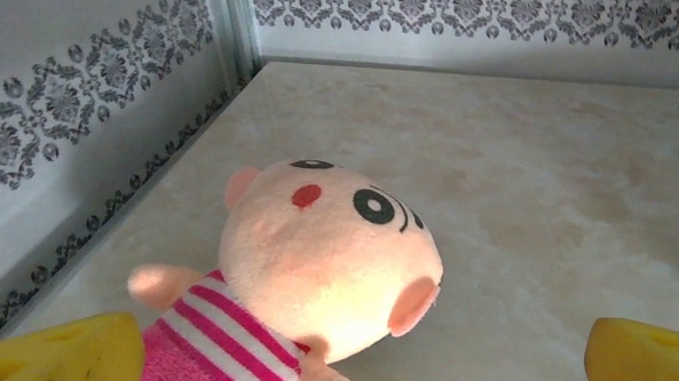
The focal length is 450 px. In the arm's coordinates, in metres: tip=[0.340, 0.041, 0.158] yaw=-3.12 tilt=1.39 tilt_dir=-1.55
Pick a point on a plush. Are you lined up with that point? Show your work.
Plush: pixel (326, 269)
Spot straight below the gripper: below the picture
Gap right in the picture ~ -0.016 m
Gap up in the picture ~ 0.079 m
Picture right, in the arm's axes = (cos(yaw), sin(yaw)) = (cos(-3.12), sin(-3.12)) = (-1.000, -0.022)
Picture up, in the arm's axes = (-sin(yaw), cos(yaw)) = (0.022, -1.000)
Move = gap right * picture right + gap up * picture up = -0.016 * (-1.000, -0.022) + 0.079 * (0.022, -1.000) = (0.018, -0.079) m
Target = tip + move = (0.340, 0.041) + (0.018, -0.079) = (0.358, -0.038) m
Distance to move = sqrt(0.018**2 + (-0.079)**2) = 0.081 m
Lined up (within 0.02 m)? 0.081 >= 0.02, so no
